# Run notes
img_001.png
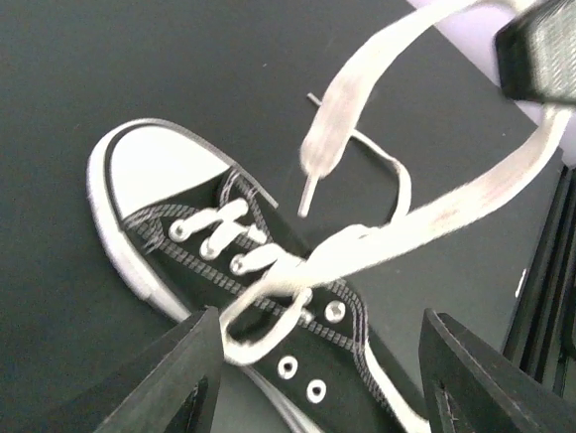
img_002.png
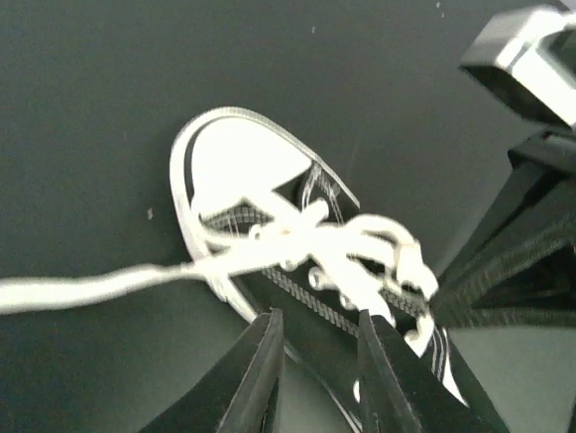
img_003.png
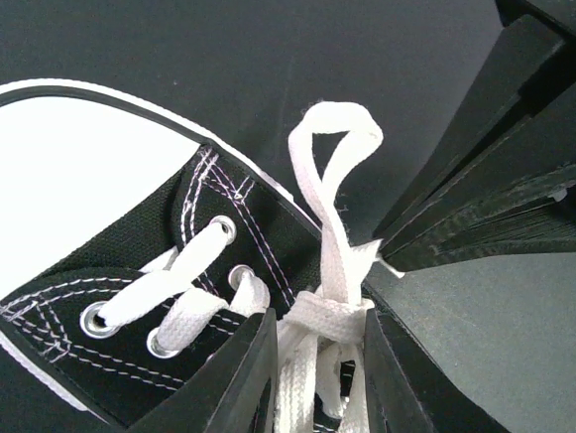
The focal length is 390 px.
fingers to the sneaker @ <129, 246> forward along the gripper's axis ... 18mm
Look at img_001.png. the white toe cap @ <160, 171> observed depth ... 201mm
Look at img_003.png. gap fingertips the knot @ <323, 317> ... 5mm
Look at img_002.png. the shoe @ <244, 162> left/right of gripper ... Left
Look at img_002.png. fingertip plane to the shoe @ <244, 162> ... 109mm
